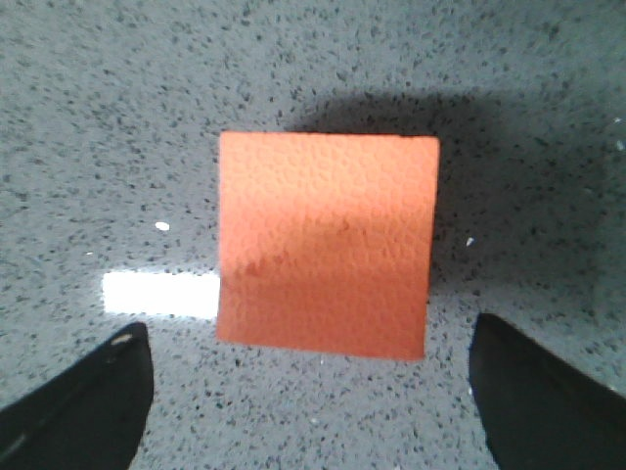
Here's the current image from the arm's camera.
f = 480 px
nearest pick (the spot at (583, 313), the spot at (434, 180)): The spot at (434, 180).
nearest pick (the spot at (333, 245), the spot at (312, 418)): The spot at (333, 245).
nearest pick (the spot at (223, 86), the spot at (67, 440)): The spot at (67, 440).
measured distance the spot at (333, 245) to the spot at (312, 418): 0.10 m.
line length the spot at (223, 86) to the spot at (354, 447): 0.16 m.
